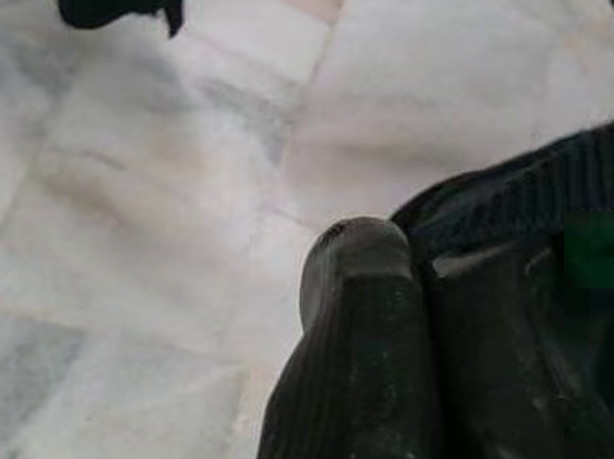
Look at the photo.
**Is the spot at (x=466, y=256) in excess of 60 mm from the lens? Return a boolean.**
true

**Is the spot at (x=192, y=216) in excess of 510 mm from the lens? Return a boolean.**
true

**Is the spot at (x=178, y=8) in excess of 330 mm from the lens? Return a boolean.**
true

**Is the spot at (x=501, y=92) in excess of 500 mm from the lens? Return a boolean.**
true

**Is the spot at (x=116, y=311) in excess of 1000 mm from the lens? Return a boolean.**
false

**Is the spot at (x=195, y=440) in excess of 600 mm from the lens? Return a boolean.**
true

